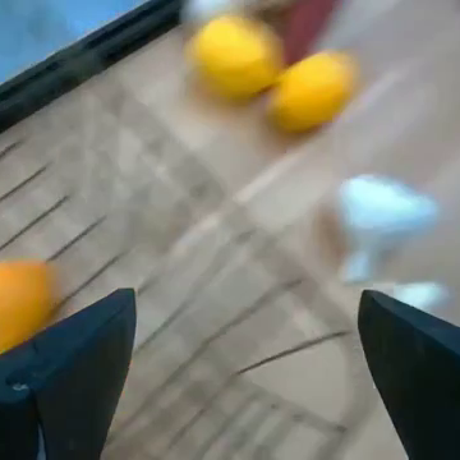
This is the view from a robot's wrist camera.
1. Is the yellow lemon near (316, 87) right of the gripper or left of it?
Right, I think.
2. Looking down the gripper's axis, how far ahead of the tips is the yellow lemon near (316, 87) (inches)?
8.7 in along the approach axis.
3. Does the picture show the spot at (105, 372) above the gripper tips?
No.
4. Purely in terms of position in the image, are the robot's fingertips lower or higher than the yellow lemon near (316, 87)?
The robot's fingertips are lower in the image.
